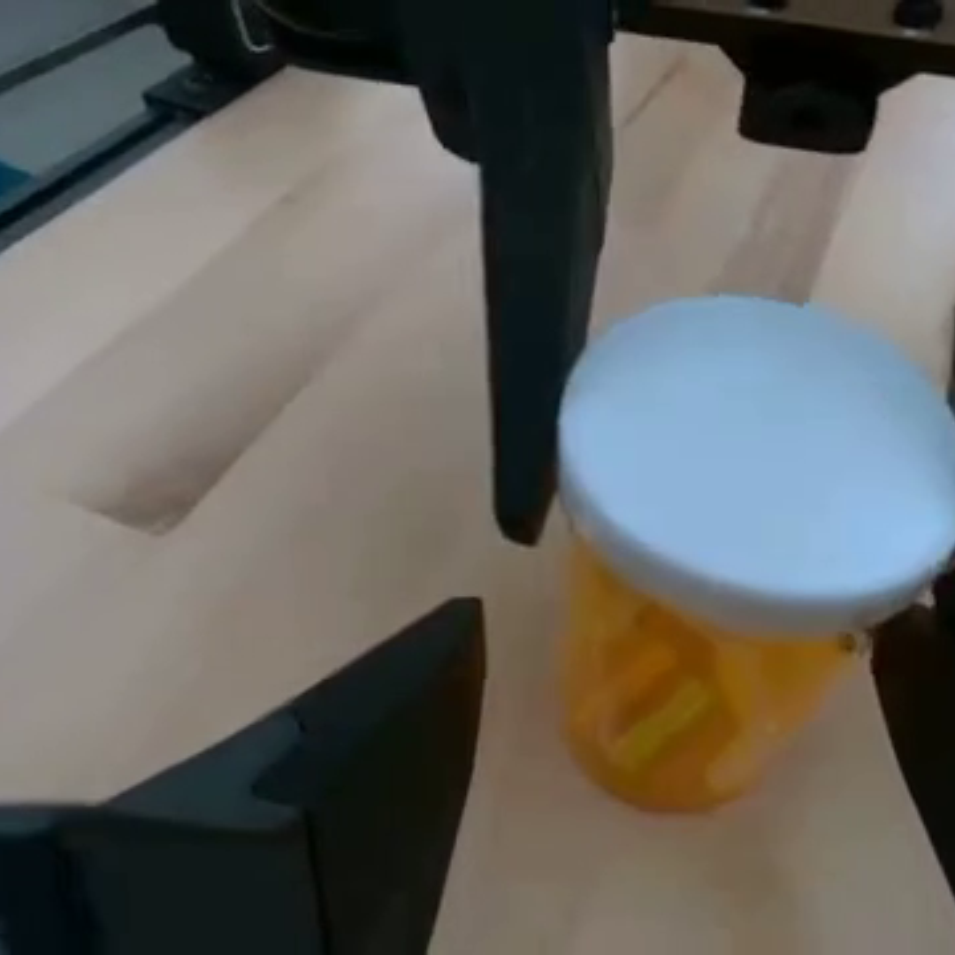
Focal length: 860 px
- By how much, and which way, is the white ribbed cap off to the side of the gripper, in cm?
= 0.9 to the right
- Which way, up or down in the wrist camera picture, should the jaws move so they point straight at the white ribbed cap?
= up
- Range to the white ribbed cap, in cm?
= 9.4
